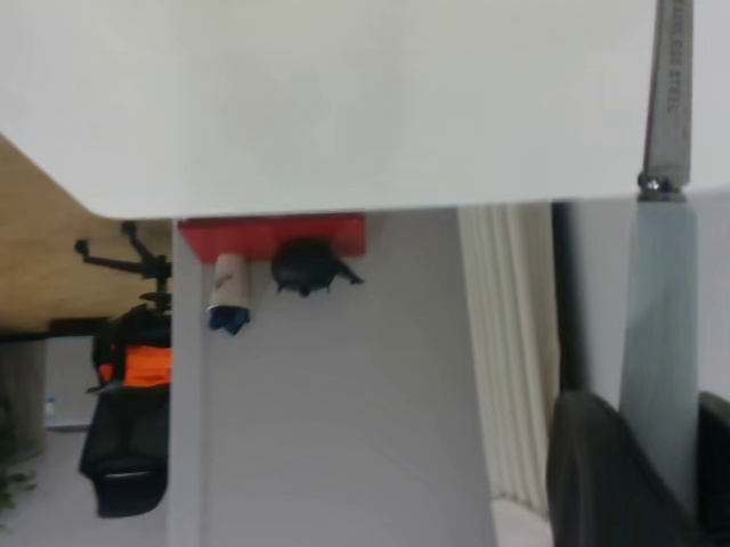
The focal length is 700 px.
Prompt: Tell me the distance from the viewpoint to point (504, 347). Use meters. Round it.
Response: 1.3

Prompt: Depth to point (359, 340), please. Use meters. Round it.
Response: 1.6

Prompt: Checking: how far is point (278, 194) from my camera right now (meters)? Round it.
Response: 0.6

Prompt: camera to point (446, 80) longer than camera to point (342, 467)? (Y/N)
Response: N

